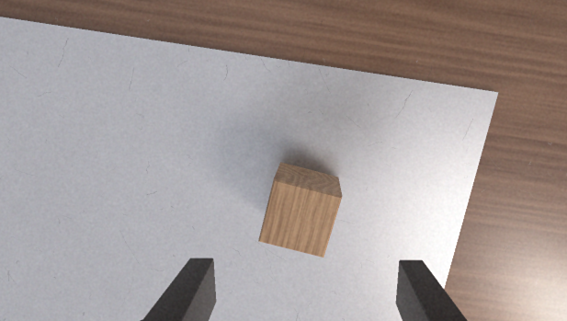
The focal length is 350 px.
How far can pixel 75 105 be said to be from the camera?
223 mm

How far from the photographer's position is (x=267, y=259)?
23.6cm

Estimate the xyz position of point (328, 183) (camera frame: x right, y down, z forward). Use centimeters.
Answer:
(2.6, 1.3, 19.9)

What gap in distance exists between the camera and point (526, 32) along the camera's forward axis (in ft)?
0.624

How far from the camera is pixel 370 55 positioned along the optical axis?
0.661 ft

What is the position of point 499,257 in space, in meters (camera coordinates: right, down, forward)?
(0.143, 0.065, 0.223)

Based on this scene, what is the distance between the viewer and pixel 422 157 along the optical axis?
0.689ft

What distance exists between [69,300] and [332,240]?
7.48 inches

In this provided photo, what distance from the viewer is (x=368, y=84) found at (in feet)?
0.665

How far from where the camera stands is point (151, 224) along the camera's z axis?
0.779ft

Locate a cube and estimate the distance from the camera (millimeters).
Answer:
(300, 210), 186 millimeters

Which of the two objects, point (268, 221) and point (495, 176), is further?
point (495, 176)

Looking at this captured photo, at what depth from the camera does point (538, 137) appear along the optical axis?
20.3 centimetres

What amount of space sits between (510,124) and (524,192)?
0.045 metres

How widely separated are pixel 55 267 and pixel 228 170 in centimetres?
14.1

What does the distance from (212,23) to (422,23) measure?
0.119 m
